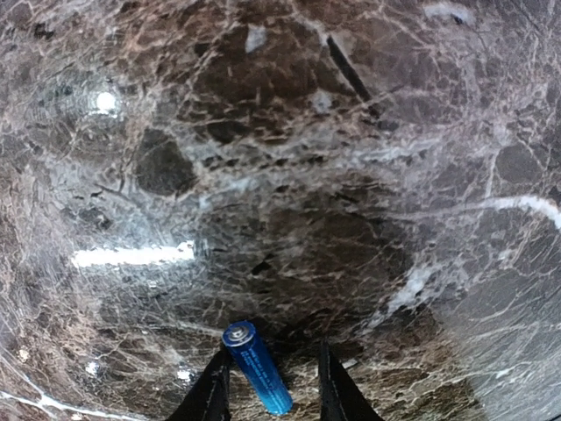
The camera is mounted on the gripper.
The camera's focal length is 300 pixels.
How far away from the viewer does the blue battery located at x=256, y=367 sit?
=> 0.083 m.
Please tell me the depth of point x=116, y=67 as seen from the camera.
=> 0.060 m.
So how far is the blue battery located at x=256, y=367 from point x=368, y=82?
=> 0.084 m.
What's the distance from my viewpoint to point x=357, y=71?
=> 0.060 m.
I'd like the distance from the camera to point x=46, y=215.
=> 0.075 m.
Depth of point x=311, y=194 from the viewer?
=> 0.071 m.
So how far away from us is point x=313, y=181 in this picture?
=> 0.070 m.
